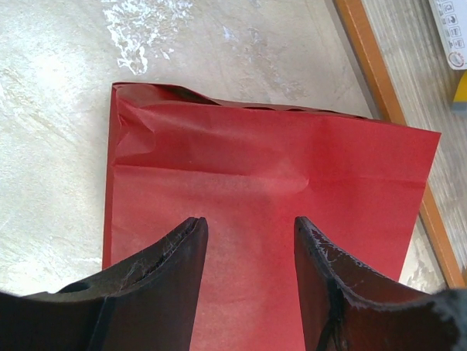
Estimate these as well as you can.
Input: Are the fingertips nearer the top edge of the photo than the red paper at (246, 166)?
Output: No
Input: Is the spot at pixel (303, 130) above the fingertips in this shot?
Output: Yes
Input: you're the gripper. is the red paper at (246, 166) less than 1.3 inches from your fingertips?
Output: No
